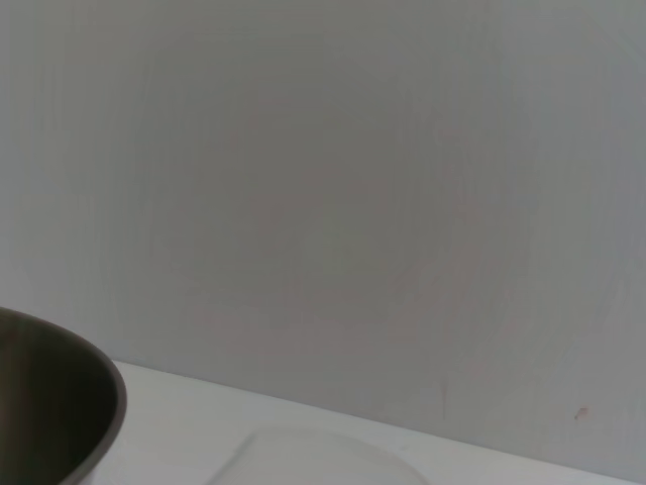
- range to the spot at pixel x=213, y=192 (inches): 16
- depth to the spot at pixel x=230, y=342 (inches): 17
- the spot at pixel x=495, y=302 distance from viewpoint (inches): 15
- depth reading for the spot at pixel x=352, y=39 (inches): 15
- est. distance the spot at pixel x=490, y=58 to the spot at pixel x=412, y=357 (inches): 8
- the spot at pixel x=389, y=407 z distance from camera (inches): 17
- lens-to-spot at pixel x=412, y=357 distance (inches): 16
